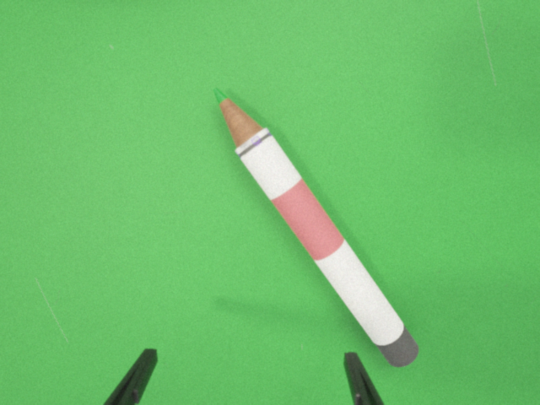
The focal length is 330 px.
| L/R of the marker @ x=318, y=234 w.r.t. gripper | right |
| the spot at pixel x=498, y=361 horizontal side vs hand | right |
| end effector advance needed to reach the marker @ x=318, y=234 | 2.5 centimeters |
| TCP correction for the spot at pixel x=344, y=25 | 3.4 centimeters to the right, 11.1 centimeters up |
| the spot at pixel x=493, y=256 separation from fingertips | 11.1 centimeters |
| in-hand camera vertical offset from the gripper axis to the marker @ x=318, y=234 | 3.5 centimeters up |
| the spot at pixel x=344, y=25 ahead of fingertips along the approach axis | 4.9 centimeters |
